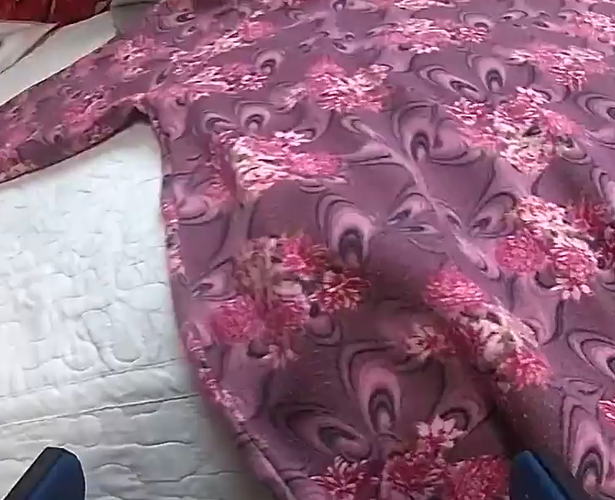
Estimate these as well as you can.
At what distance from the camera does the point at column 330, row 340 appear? About 18.7 cm.
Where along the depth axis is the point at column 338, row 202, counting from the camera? Its depth is about 20.0 cm.
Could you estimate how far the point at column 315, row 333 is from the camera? Somewhere near 18.8 cm.
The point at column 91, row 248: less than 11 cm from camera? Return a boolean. false
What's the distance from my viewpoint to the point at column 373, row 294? About 18.5 cm from the camera.
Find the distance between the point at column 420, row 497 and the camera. Depth: 16.7 cm.
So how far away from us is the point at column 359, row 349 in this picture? Roughly 18.4 cm.
